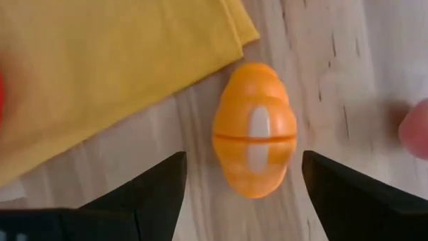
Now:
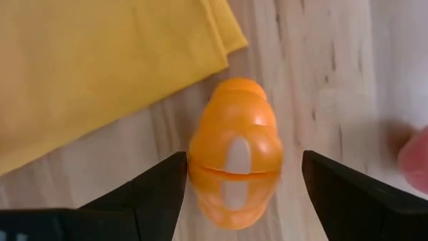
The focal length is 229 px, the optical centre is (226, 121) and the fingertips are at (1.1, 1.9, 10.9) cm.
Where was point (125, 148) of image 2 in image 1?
[153, 136]
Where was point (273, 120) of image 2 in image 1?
[286, 96]
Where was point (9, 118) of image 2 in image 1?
[56, 108]
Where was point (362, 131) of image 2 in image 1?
[364, 108]
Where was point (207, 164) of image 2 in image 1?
[231, 133]
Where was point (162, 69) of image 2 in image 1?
[187, 60]
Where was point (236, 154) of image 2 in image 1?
[256, 121]
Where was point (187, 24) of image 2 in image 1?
[208, 19]
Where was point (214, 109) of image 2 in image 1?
[233, 86]
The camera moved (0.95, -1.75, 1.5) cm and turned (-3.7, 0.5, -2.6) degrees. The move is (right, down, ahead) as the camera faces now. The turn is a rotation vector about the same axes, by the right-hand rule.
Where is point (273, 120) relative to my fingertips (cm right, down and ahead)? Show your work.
Same point in image 1: (286, 96)
Lens distortion: small
Corrected for the turn = (286, 96) rotated by (3.7, -0.5, 2.6) degrees = (286, 84)
Shift in y = 84 − 120 = -36 px
Pixels from centre = 84 − 121 = -37 px
Depth = (focal length × move down − pixels from centre × move ahead) / shift = (229 × (-1.75) − (-37) × 1.5) / (-36) = (-400.75 − (-55.5)) / (-36) = -345.25 / (-36) = 9.6 cm
Right of the camera = (x − centre x) × depth / focal length = (273 − 226) × 9.6 / 229 = 2.0 cm
Down from the camera = (y − centre y) × depth / focal length = (120 − 121) × 9.6 / 229 = 0.0 cm
Offset = (right, down, depth) − fingertips = (2.0, 0.0, 9.6) − (1.1, 1.9, 10.9) = (0.9, -1.9, -1.3) cm
If I closed now, would that point be between the fingertips? no
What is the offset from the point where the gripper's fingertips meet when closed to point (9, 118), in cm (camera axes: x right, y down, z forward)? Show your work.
Same point in image 1: (56, 108)
Lens distortion: small
Corrected for the turn = (56, 108) rotated by (3.7, -0.5, 2.6) degrees = (53, 85)
Shift in x = 53 − 9 = 44 px
Pixels from centre = 53 − 226 = -173 px
Depth = (focal length × move right − pixels from centre × move ahead) / shift = (229 × 0.95 − (-173) × 1.5) / 44 = (217.55 − (-259.5)) / 44 = 477.05 / 44 = 10.8 cm
Right of the camera ≈ -10.4 cm
Down from the camera ≈ -0.1 cm
Offset = (right, down, depth) − fingertips = (-10.4, -0.1, 10.8) − (1.1, 1.9, 10.9) = (-11.5, -2.0, -0.1) cm
If I closed now, would that point be between the fingertips? no
